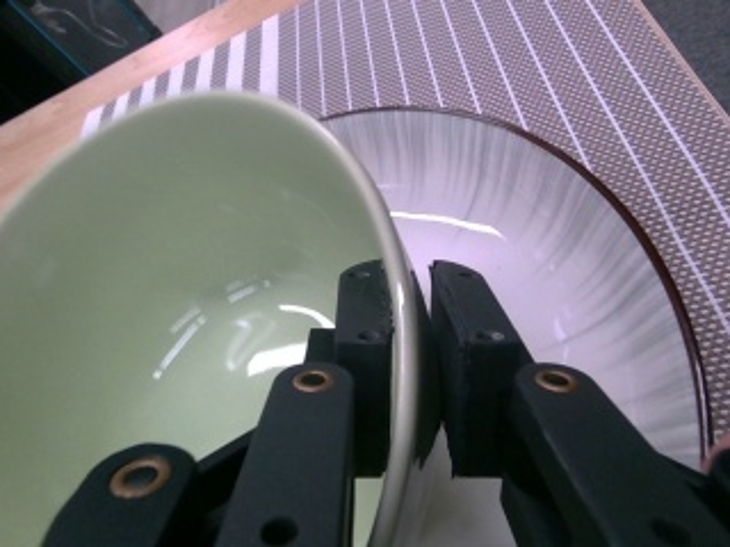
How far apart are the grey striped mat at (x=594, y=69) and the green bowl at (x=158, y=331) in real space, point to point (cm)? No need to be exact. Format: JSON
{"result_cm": 18}
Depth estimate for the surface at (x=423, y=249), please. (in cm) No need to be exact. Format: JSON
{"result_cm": 16}
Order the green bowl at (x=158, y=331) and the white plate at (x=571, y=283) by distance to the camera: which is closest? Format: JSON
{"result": "white plate"}
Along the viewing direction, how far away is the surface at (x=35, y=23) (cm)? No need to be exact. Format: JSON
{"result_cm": 124}
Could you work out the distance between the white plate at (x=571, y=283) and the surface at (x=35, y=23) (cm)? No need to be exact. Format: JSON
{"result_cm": 156}
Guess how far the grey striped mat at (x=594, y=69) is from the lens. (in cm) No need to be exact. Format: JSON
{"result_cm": 17}
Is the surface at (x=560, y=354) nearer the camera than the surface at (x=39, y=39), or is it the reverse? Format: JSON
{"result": "surface at (x=560, y=354)"}
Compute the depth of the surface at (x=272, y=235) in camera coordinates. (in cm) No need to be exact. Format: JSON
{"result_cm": 16}
